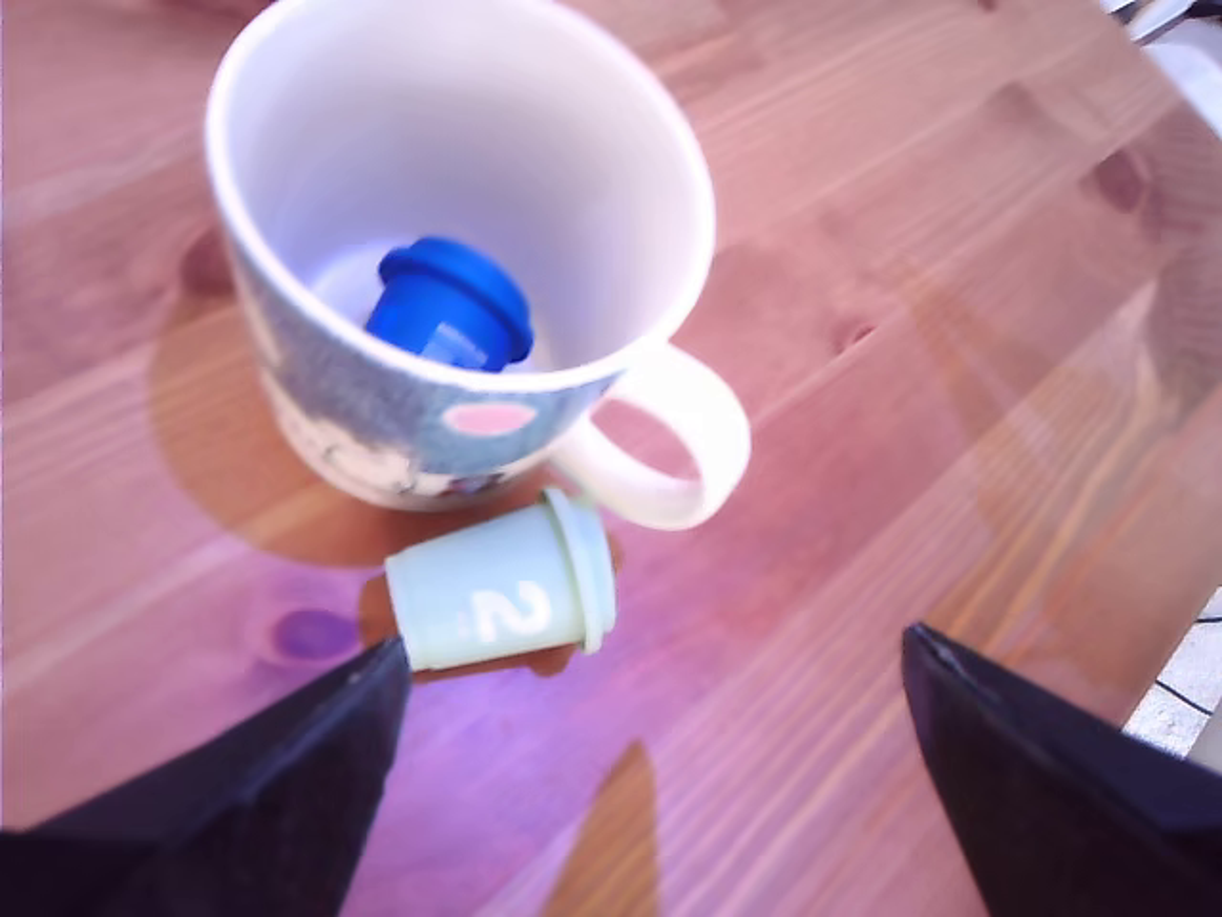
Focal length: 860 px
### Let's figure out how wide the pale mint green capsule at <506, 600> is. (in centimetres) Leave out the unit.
2.8

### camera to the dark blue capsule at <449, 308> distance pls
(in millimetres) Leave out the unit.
175

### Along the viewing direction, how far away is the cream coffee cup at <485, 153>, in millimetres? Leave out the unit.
186

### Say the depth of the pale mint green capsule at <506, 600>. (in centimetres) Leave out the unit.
17.2

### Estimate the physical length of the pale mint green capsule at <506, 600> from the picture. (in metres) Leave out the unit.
0.044

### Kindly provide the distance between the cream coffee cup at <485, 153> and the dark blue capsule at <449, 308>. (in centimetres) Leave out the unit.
3.7

